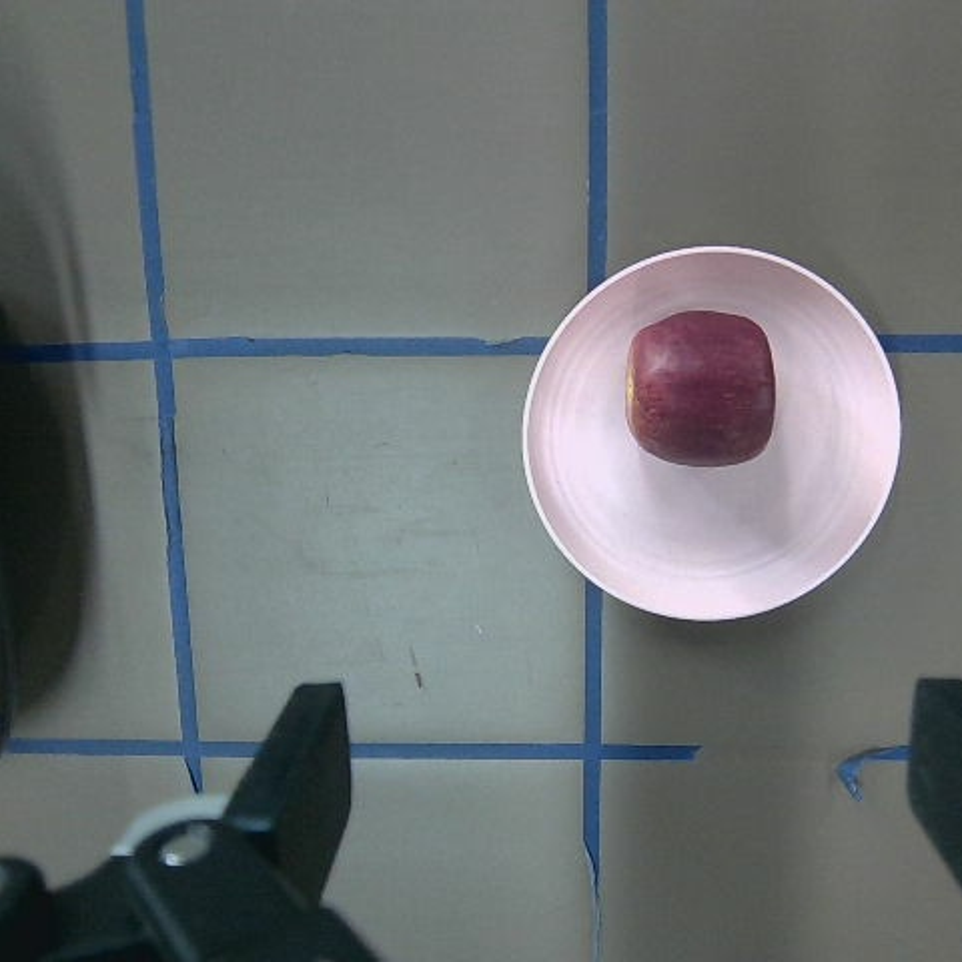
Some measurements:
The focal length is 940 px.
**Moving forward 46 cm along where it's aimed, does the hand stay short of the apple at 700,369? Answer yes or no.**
No

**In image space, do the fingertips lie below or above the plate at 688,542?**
In the photo, the fingertips are below the plate at 688,542.

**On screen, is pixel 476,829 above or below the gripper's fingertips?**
Pixel 476,829 appears below the gripper's fingertips in the camera image.

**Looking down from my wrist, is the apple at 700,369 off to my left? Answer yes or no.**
No

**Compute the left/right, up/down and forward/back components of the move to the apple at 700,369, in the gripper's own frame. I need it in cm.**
The TCP reaches the apple at 700,369 after a tool-frame translation of 4.7 cm right, 3.1 cm up and 28.6 cm forward.

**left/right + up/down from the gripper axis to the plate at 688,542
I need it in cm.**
The in-plane displacement from the gripper axis to the plate at 688,542 amounts to 5.2 cm right and 7.2 cm down.

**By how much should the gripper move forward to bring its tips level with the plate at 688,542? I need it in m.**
Only counting the approach direction, the plate at 688,542 is forward of the fingertip plane by 0.357 m.

